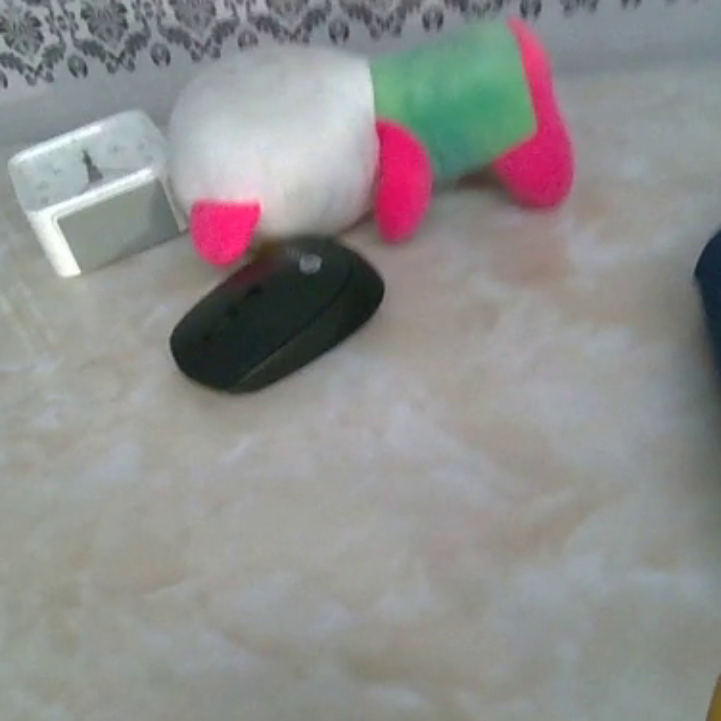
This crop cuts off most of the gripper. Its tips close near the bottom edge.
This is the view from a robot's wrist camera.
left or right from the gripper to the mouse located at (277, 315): left
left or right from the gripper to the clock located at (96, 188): left
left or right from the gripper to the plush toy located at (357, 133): right
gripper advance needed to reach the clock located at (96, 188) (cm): 31.9
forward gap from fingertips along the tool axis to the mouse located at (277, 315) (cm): 22.7
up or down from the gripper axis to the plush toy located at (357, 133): up
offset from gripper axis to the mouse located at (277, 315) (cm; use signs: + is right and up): (-2.2, -2.3)
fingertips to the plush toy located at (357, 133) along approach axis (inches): 11.6
